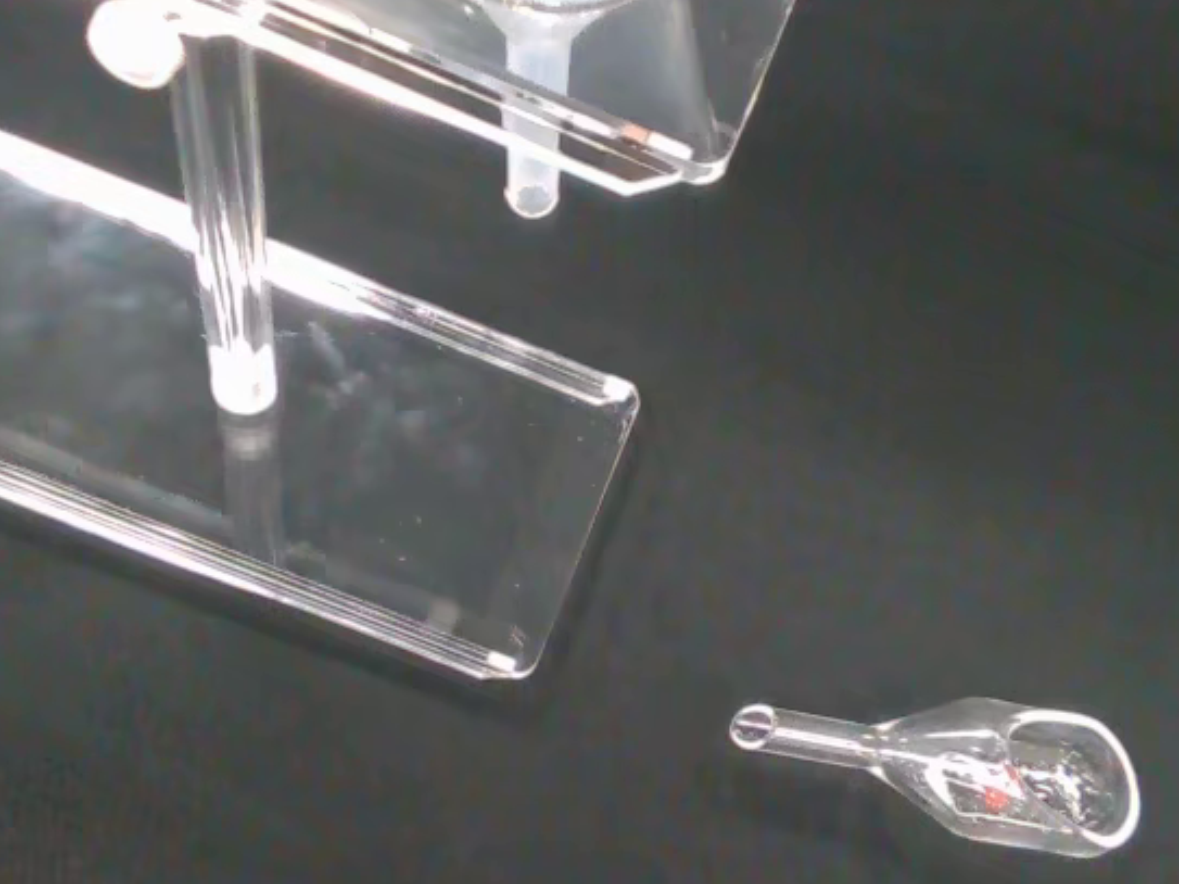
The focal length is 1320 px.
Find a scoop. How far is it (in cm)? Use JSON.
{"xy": [986, 774], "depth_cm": 34.3}
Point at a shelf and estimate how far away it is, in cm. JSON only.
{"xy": [672, 109], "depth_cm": 19.2}
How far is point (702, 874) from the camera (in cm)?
32.8
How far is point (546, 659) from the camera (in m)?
0.346
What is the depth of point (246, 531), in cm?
34.5
